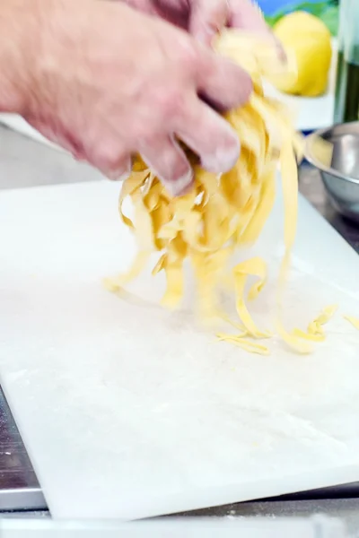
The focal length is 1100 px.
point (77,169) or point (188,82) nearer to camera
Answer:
Point (188,82)
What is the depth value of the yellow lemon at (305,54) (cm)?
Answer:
110.1cm
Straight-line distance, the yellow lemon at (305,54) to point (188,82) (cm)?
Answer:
52.0cm
